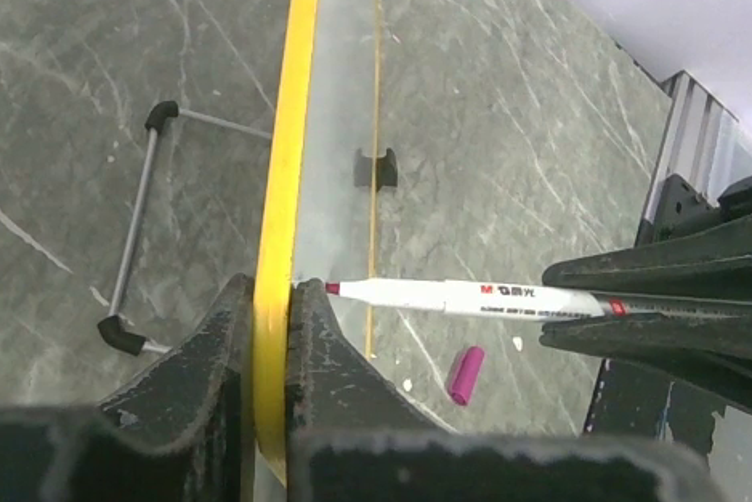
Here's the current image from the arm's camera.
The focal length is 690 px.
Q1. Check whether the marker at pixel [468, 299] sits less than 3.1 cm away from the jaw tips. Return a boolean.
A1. false

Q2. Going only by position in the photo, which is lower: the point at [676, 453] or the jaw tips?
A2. the point at [676, 453]

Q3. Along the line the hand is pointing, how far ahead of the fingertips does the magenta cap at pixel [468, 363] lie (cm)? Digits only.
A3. 13.2

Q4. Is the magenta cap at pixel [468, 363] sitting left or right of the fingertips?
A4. right

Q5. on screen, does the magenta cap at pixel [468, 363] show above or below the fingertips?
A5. below

